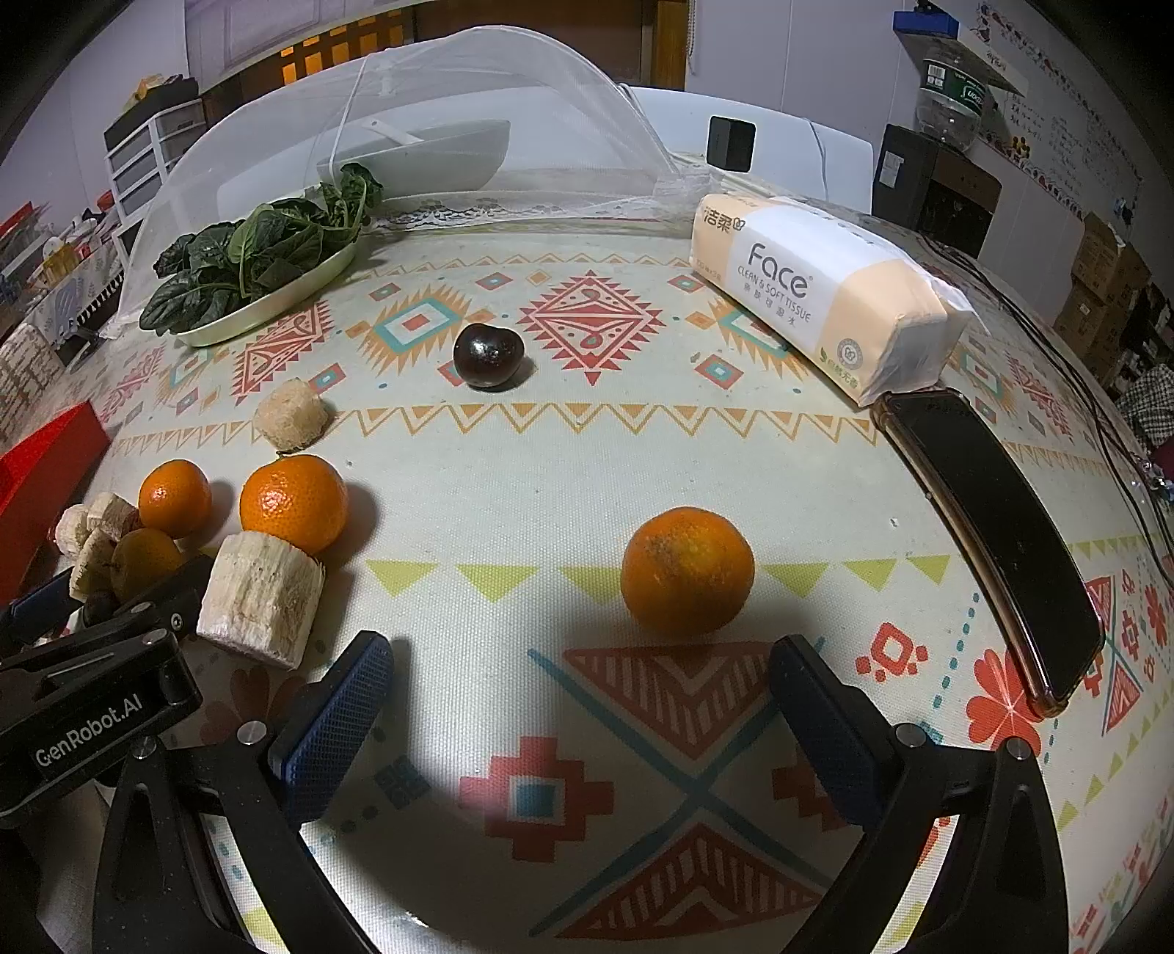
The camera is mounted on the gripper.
> Quick check: how far is the orange near 687,574 from the phone near 927,432 in m? Format: JSON
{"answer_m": 0.146}
> Tell me how wide the orange near 687,574 is. Use m. Format: JSON
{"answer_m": 0.032}
